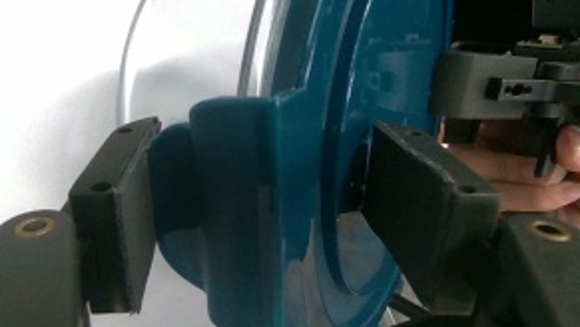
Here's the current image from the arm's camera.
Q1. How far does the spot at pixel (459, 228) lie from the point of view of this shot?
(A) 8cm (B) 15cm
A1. (A)

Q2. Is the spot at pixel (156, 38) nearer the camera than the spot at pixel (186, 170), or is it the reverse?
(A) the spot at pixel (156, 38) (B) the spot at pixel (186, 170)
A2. (B)

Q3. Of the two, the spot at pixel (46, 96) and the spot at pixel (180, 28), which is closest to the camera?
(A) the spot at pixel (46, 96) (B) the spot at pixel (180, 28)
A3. (A)

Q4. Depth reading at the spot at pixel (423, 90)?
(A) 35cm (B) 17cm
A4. (B)

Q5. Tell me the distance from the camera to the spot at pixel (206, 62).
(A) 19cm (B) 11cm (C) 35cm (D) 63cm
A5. (A)

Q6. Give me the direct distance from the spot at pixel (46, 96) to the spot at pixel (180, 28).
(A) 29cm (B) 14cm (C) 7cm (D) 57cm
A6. (C)

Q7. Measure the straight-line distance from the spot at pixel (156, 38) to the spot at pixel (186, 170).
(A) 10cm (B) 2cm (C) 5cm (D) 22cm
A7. (A)

